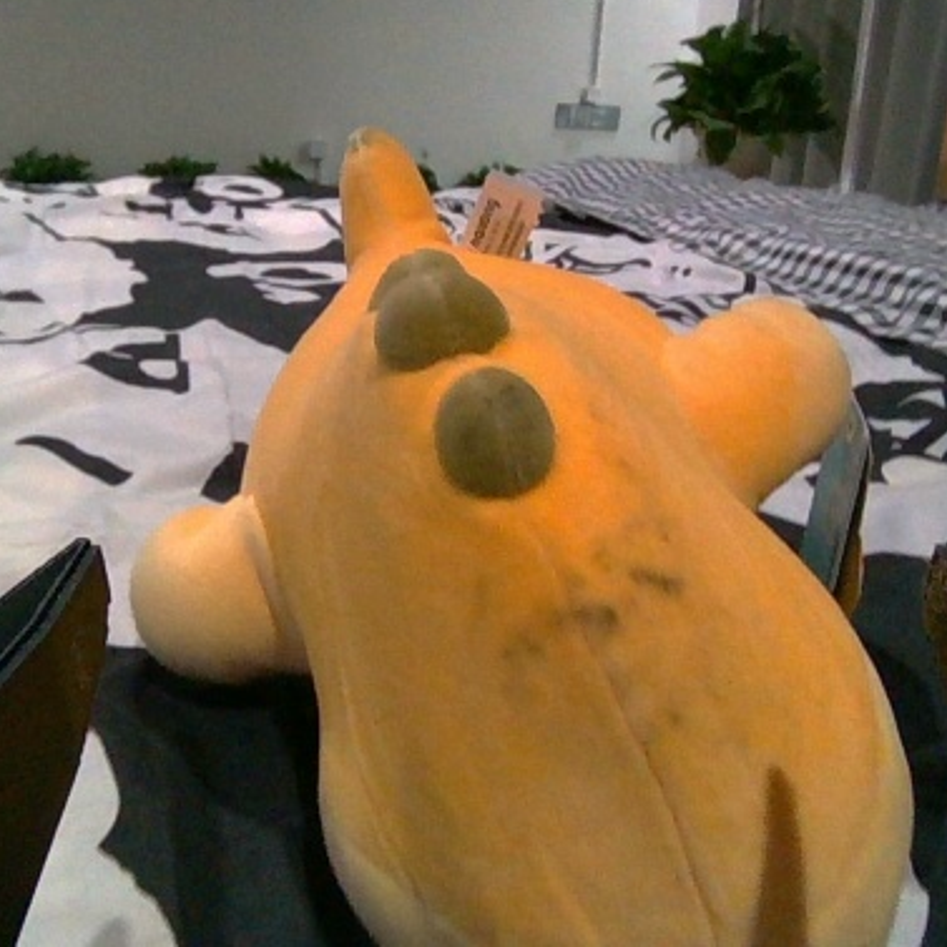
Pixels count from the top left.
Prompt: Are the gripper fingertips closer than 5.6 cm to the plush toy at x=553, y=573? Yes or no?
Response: yes

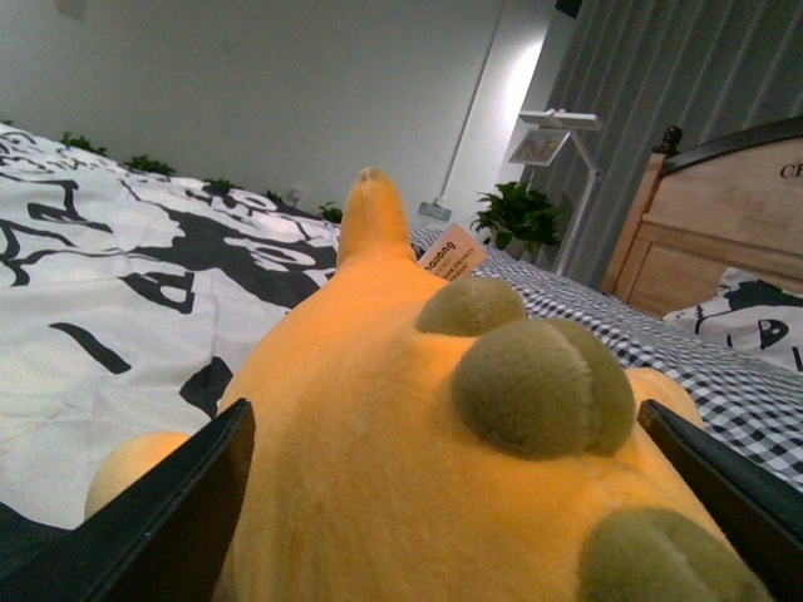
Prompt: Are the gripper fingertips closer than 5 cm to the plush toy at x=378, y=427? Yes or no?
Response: yes

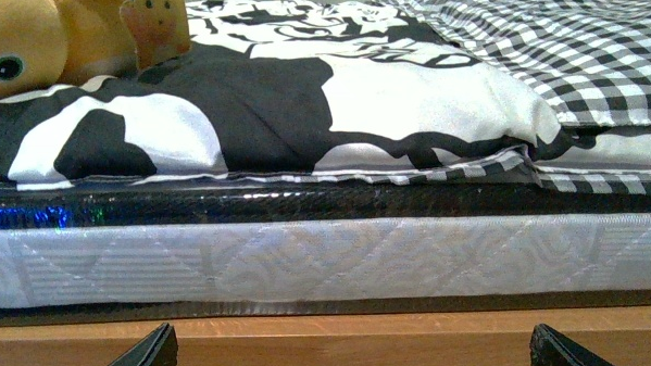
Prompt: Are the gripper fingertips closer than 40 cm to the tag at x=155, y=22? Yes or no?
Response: yes

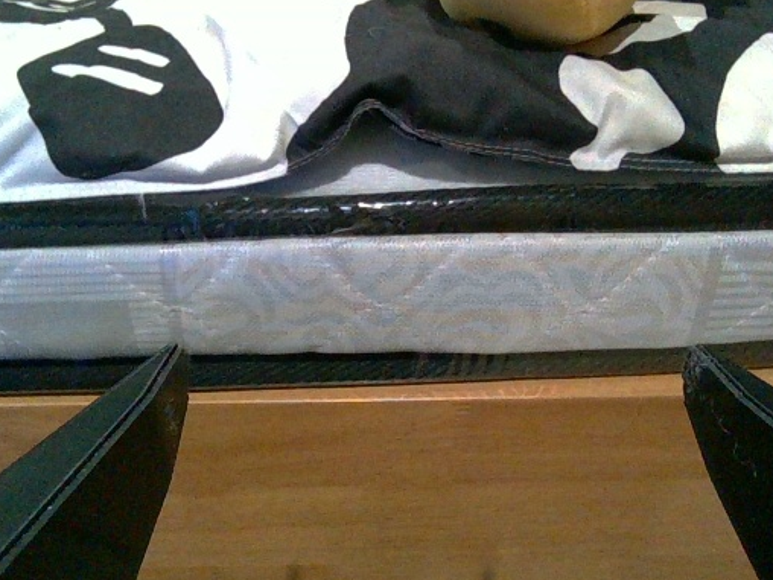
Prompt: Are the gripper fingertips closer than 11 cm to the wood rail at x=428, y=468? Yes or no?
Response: no

